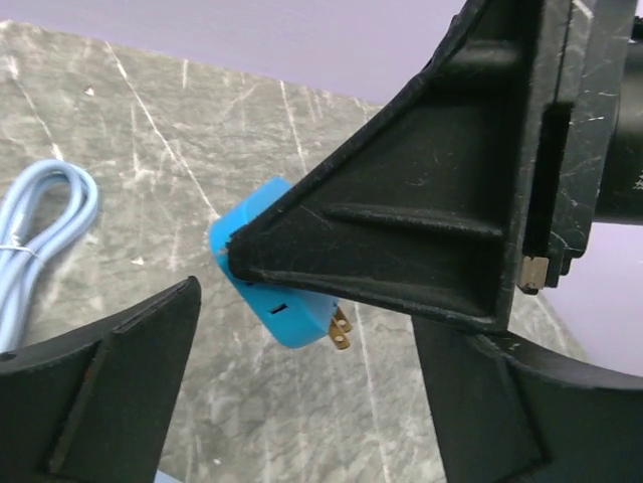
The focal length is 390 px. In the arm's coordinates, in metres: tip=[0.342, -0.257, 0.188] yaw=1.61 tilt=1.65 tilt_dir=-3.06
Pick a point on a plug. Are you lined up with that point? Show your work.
Plug: pixel (297, 316)
Where the gripper would land, going straight down: (304, 290)
Gap right in the picture ≈ -0.006 m
Gap up in the picture ≈ -0.019 m
Picture right, in the arm's axes = (cos(yaw), sin(yaw)) = (cos(1.61), sin(1.61)) = (-0.039, 0.999)
Picture up, in the arm's axes = (-sin(yaw), cos(yaw)) = (-0.999, -0.039)
Move = gap right × picture right + gap up × picture up = -0.006 × (-0.039, 0.999) + (-0.019) × (-0.999, -0.039) = (0.019, -0.005) m
Target = tip + move = (0.342, -0.257) + (0.019, -0.005) = (0.361, -0.262) m
Length of the move = √(0.019² + (-0.005)²) = 0.01965 m
Lined up (within 0.02 m)? 0.01965 < 0.02, so yes
